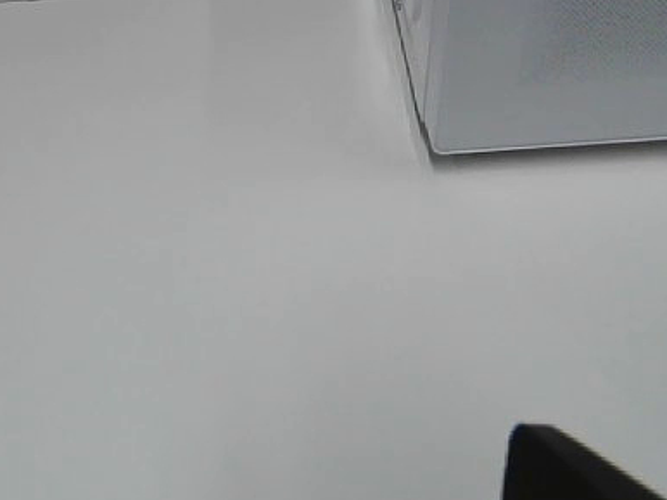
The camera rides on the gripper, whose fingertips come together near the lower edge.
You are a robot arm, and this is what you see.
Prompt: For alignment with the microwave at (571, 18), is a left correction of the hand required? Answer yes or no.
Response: No.

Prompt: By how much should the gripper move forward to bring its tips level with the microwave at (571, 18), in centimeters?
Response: 33.6 cm.

